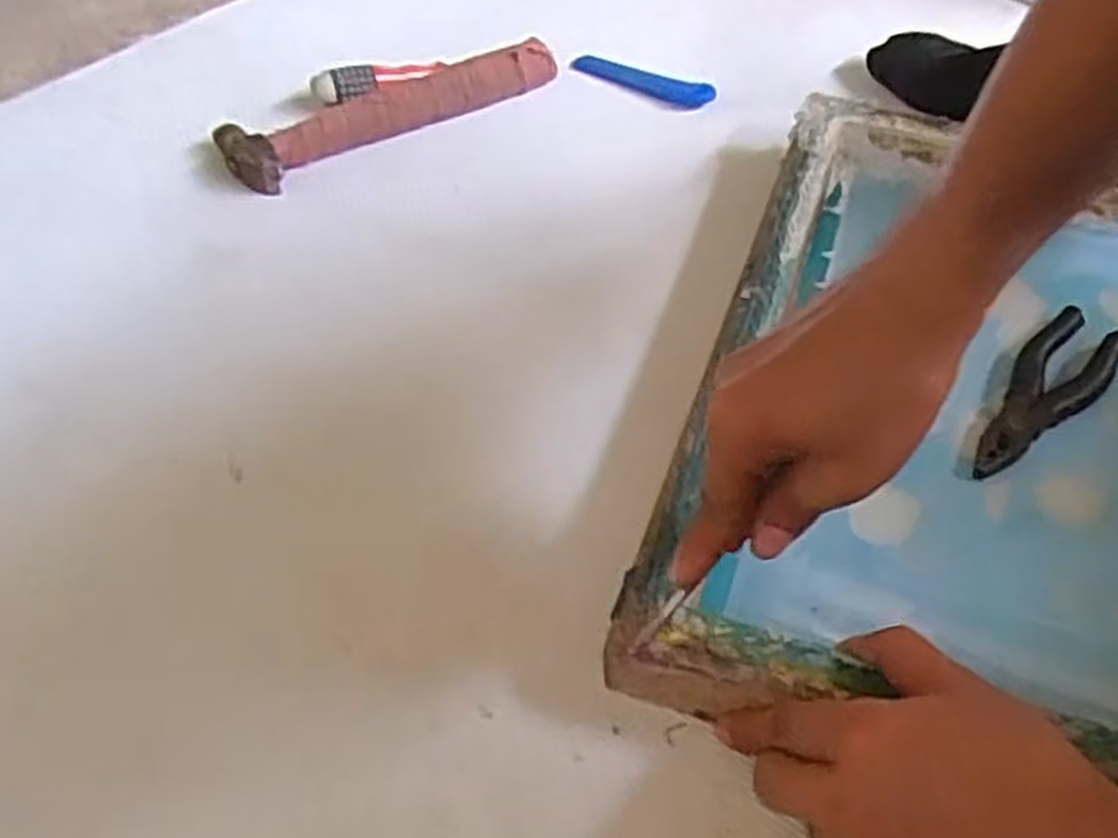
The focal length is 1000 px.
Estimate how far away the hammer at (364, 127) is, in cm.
77.0
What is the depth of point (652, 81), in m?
0.840
